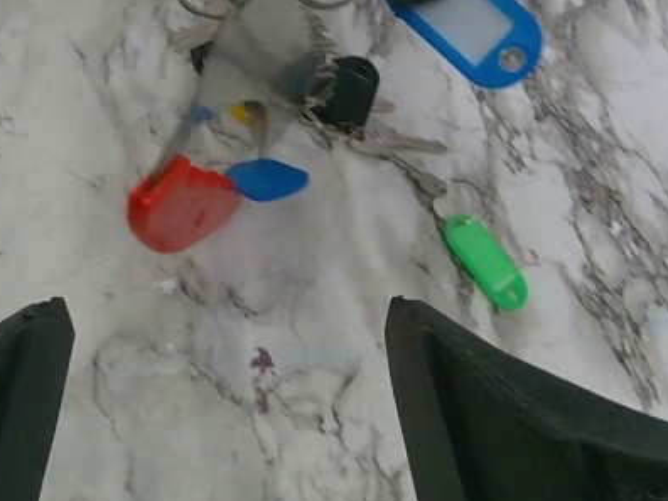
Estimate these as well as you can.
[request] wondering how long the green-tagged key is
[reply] ~5.0 cm
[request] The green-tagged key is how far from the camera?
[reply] ~29.2 cm
